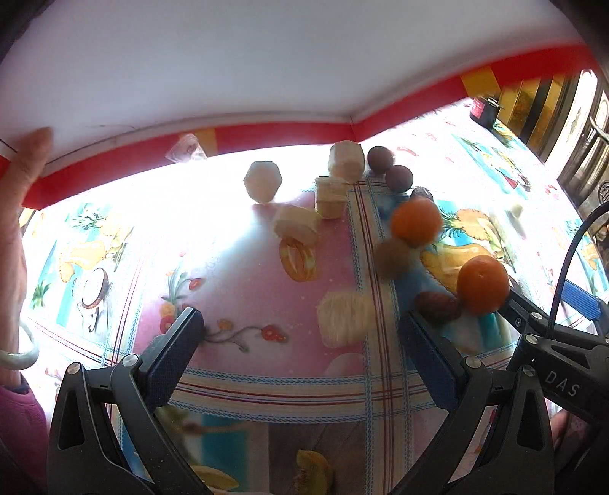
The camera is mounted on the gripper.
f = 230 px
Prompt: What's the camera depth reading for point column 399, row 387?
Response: 92 mm

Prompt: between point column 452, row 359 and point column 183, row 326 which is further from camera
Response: point column 183, row 326

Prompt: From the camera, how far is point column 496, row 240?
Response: 145 mm

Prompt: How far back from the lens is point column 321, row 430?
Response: 82 mm

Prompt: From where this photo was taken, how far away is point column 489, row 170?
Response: 204 mm

